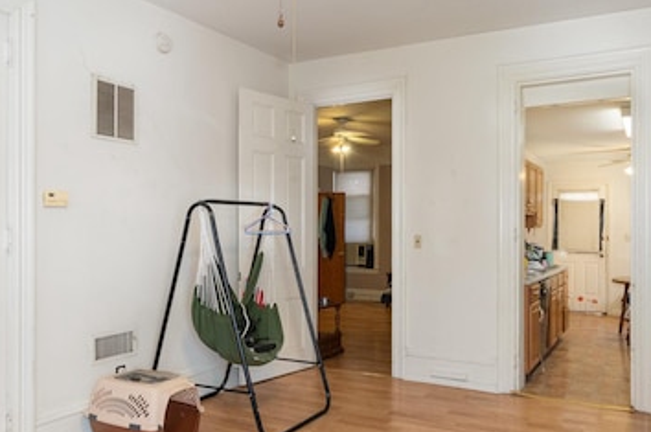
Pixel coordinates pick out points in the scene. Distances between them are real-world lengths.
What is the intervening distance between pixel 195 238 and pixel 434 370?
2066 millimetres

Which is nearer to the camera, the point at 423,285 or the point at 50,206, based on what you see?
the point at 50,206

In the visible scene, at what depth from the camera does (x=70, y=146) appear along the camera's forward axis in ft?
10.7

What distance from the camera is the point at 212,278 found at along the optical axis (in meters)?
3.56

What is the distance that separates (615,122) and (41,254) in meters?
5.98

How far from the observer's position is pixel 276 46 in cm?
465

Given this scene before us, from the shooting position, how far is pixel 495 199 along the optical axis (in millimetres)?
4129

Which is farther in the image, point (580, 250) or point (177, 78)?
point (580, 250)

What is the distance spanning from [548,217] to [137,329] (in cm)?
727

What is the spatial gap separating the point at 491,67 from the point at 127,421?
335cm

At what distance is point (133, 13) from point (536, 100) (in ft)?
9.56

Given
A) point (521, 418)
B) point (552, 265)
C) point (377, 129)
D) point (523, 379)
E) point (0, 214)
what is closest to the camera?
point (0, 214)

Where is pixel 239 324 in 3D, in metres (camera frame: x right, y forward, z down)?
(-0.54, 3.63, 0.70)

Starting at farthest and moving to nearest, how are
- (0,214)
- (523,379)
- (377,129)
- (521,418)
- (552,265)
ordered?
(377,129)
(552,265)
(523,379)
(521,418)
(0,214)

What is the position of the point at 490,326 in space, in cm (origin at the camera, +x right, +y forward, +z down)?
(123, 412, 83)

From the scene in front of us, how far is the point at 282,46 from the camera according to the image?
4648mm

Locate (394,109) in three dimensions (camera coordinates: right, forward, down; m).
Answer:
(0.56, 4.56, -0.84)

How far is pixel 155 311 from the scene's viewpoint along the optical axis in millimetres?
3738

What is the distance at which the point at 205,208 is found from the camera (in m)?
3.68

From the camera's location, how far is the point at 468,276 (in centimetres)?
423

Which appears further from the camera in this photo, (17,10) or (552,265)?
(552,265)

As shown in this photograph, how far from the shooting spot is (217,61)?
14.1 ft

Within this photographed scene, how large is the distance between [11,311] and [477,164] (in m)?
3.12
